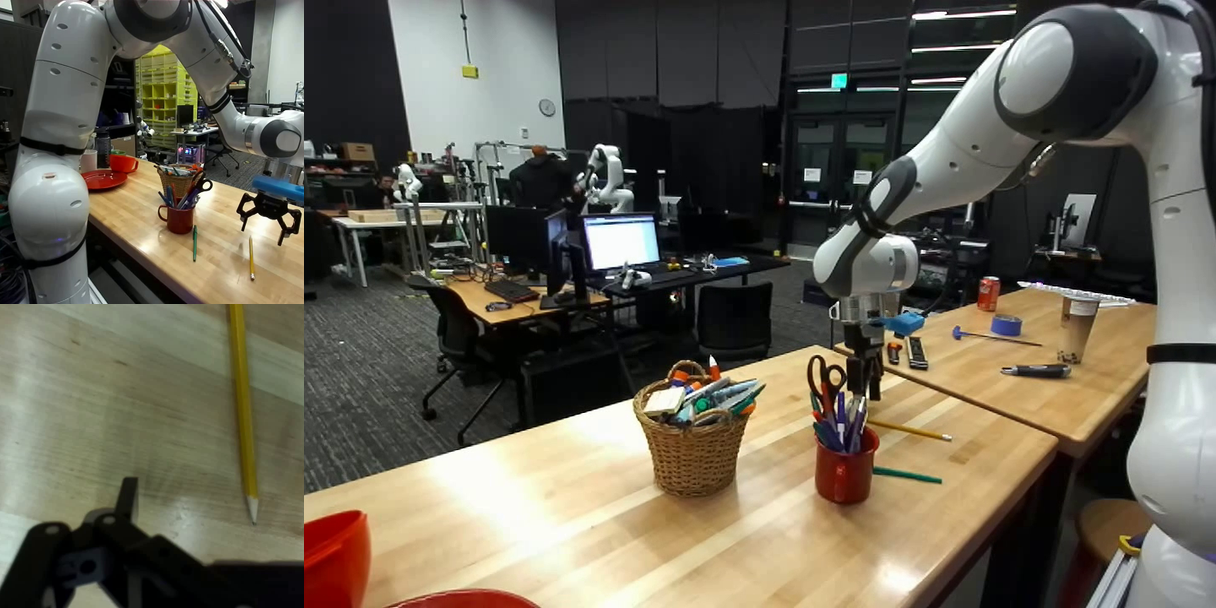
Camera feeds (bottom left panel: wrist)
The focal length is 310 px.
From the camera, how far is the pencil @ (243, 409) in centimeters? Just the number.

17

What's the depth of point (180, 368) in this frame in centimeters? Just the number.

17

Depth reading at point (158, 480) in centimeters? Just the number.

17

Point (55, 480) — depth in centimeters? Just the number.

17

